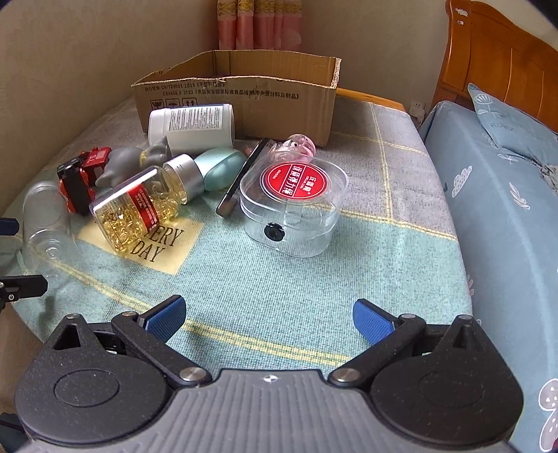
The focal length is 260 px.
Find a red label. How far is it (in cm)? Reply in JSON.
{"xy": [291, 179], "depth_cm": 18.4}
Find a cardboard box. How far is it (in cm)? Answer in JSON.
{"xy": [279, 93], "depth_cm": 24.0}
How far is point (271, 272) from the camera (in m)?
0.180
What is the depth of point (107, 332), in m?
0.078
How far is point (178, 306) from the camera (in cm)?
12.1
